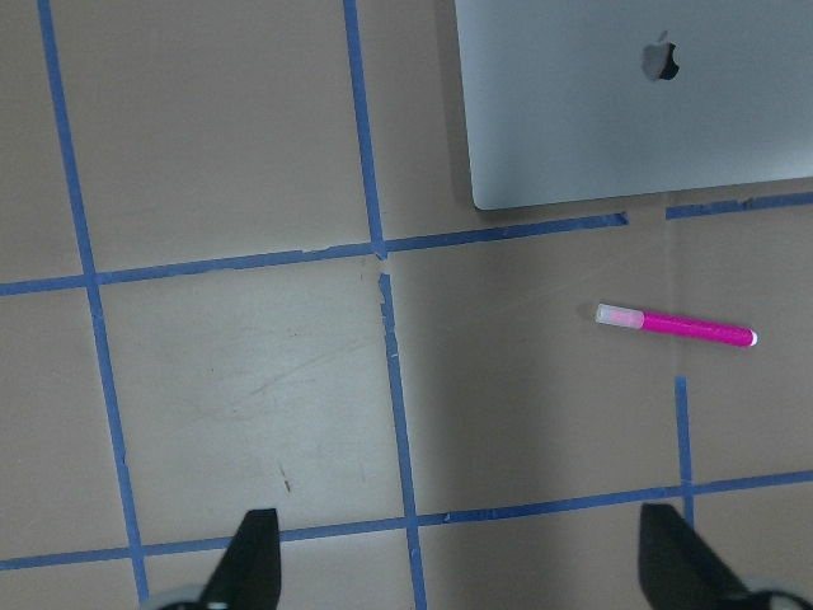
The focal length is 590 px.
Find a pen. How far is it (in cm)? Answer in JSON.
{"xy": [676, 325], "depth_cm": 48.4}
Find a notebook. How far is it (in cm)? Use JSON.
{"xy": [635, 89], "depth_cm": 46.4}
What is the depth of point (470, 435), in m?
0.51
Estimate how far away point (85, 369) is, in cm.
50.1
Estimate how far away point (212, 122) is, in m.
0.48
